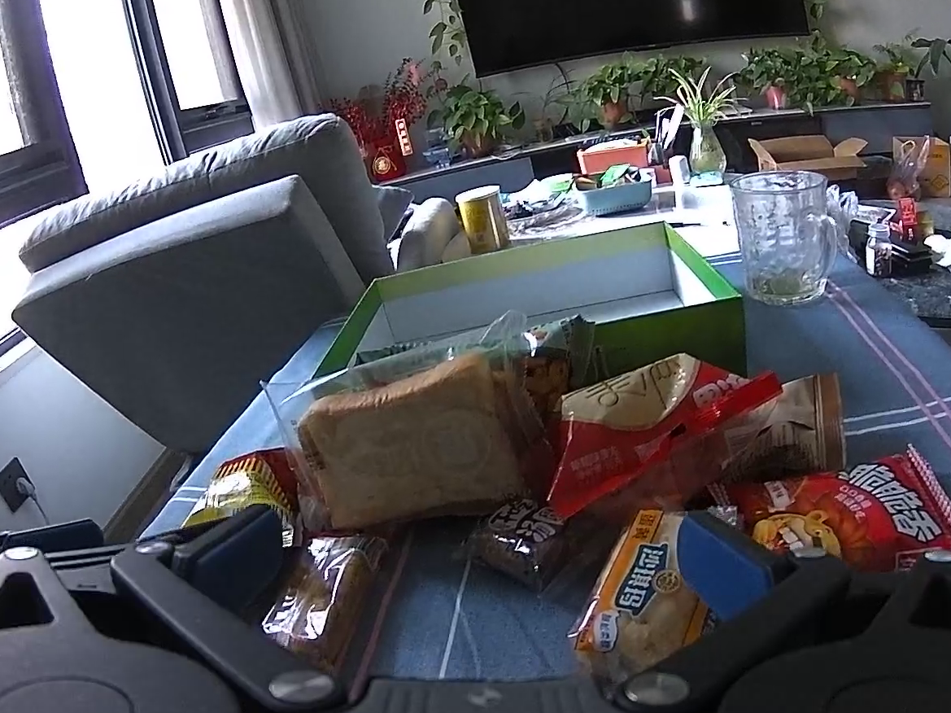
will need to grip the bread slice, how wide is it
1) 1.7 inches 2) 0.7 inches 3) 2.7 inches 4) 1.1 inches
3) 2.7 inches
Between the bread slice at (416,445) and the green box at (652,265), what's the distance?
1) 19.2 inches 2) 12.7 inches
2) 12.7 inches
